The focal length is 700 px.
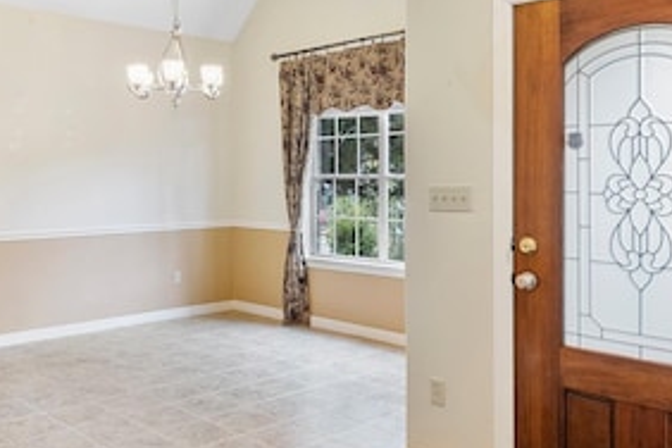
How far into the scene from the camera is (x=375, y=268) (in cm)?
615

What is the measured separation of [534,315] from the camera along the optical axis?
121 inches

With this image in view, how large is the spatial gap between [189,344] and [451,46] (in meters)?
3.57

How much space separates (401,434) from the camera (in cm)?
395

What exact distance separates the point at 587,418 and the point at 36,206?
4.34m

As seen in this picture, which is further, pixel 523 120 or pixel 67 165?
pixel 67 165

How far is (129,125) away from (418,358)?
3865 mm

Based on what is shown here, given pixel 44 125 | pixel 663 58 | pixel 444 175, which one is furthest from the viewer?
pixel 44 125

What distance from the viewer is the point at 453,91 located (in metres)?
3.18

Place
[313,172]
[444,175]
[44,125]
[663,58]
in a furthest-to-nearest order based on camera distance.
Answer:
[313,172] → [44,125] → [444,175] → [663,58]

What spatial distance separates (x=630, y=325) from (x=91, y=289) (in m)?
4.46

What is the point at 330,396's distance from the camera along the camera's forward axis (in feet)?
15.0

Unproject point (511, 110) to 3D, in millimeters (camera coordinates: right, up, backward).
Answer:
(682, 473, -3044)

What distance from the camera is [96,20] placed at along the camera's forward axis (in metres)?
5.81

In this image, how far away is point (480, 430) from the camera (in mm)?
3243

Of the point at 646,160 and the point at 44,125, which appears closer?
the point at 646,160

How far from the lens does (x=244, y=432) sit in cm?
386

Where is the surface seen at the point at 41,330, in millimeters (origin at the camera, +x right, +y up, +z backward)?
(-2499, -916, -5640)

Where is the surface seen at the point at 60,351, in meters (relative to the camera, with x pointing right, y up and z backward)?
(-2.18, -1.02, -5.31)

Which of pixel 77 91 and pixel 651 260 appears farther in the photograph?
pixel 77 91

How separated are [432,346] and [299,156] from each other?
336 centimetres

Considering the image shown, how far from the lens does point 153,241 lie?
6.47m

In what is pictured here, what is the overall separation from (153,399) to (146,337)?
5.44ft
